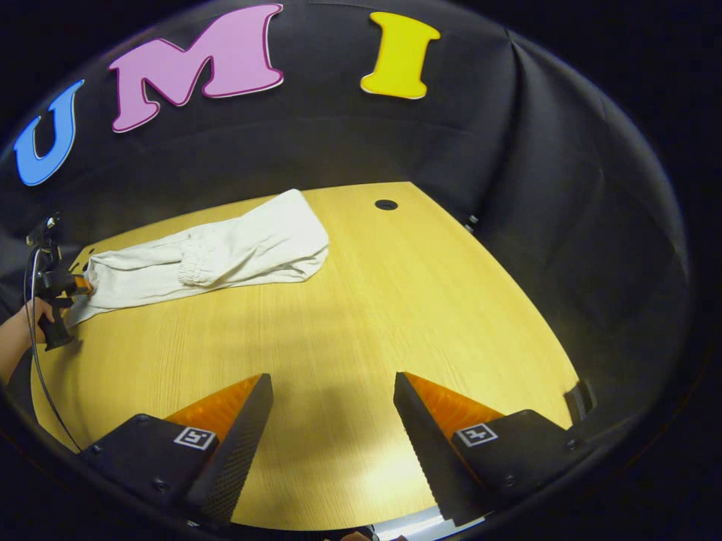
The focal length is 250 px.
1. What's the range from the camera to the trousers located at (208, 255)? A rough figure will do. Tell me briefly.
Maybe 391 mm.
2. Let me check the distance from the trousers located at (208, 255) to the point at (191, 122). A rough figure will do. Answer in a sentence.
The distance is about 328 mm.
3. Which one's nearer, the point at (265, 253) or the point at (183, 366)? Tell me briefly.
The point at (183, 366), by the look of it.
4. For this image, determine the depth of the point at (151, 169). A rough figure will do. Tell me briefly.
Roughly 339 mm from the viewpoint.
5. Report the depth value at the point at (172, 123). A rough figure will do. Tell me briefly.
275 mm from the camera.
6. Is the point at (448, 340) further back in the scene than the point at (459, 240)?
No.
